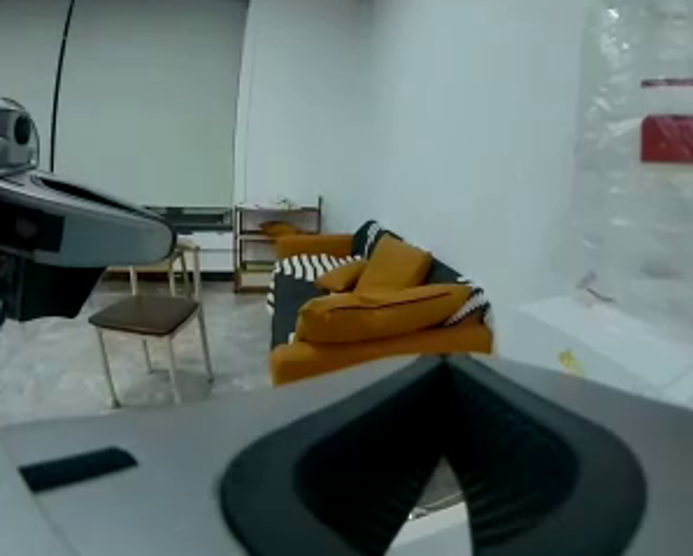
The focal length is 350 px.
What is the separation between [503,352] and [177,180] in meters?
2.894

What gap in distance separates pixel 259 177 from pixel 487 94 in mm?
2251

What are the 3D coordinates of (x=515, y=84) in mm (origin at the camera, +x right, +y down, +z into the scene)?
(471, -550, 822)

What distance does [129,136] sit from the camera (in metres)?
2.773

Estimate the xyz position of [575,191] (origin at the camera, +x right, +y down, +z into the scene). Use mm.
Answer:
(319, -110, 412)

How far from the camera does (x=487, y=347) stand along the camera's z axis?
1.112 meters

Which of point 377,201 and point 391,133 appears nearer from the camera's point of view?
point 391,133

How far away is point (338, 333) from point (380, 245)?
0.880m

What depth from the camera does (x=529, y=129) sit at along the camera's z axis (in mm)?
795

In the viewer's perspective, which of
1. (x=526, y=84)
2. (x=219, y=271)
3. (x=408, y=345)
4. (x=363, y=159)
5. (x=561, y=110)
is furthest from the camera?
(x=219, y=271)

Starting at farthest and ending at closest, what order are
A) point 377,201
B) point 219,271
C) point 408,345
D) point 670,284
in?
point 219,271
point 377,201
point 408,345
point 670,284

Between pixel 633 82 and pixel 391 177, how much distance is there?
1758mm

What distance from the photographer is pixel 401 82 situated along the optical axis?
1767mm

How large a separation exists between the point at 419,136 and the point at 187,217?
2287 millimetres

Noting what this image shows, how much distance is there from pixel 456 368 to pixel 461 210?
1.206 m

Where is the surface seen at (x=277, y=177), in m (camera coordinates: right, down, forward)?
(-0.588, -0.797, 2.882)

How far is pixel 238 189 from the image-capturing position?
288.7 centimetres

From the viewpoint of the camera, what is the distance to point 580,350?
380 mm

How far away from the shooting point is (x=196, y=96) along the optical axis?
2.765 meters

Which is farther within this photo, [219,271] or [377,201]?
[219,271]

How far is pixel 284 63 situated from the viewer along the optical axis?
2656 millimetres

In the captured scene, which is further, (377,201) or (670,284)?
(377,201)

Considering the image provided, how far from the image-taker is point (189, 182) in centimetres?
295.9
